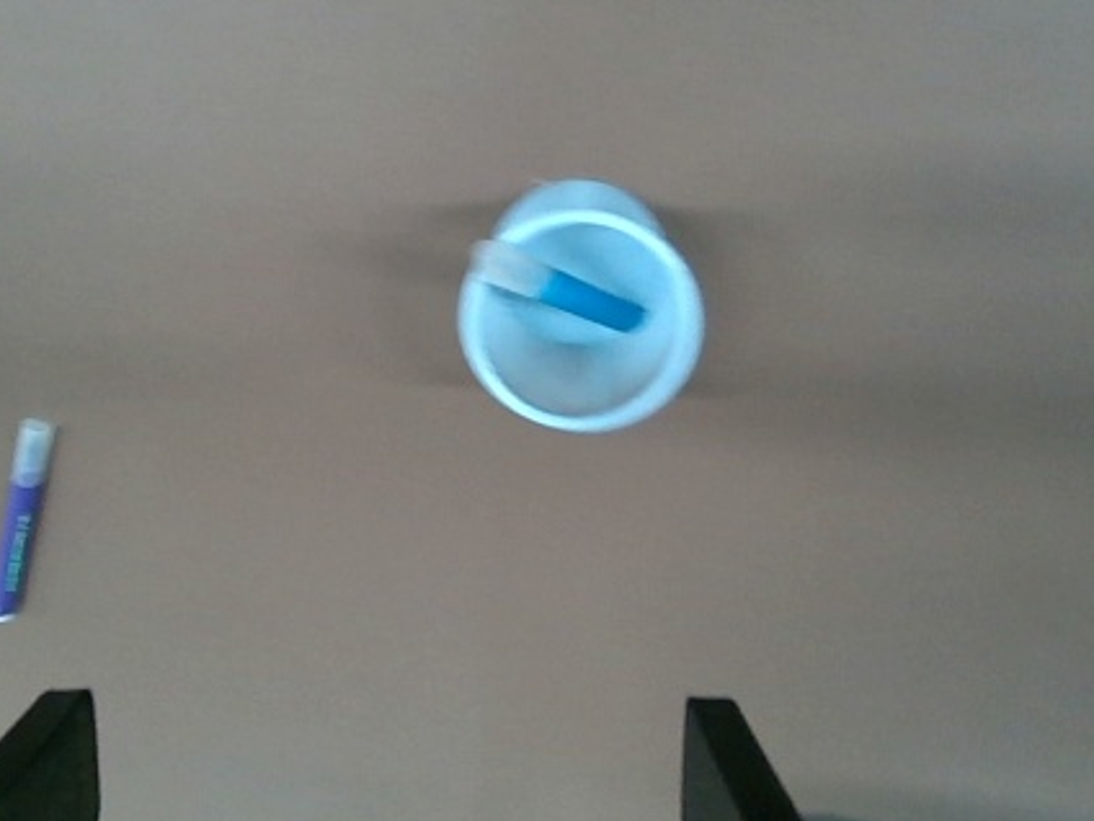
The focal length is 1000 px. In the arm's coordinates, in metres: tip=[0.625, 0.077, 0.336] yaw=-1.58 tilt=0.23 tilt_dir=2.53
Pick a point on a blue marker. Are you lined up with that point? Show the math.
Blue marker: pixel (32, 455)
Spot straight below the gripper: (527, 272)
Offset right in the picture ≈ -0.269 m
Offset up in the picture ≈ -0.106 m
Picture right, in the arm's axes = (cos(yaw), sin(yaw)) = (cos(-1.58), sin(-1.58)) = (-0.009, -1.000)
Picture up, in the arm's axes = (-sin(yaw), cos(yaw)) = (1.000, -0.009)
Move = offset right × picture right + offset up × picture up = -0.269 × (-0.009, -1.000) + (-0.106) × (1.000, -0.009) = (-0.104, 0.270) m
Target = tip + move = (0.625, 0.077) + (-0.104, 0.270) = (0.521, 0.347) m
Length of the move = √((-0.104)² + 0.270²) = 0.289 m
Lined up (within 0.02 m)? 0.289 ≥ 0.02, so no
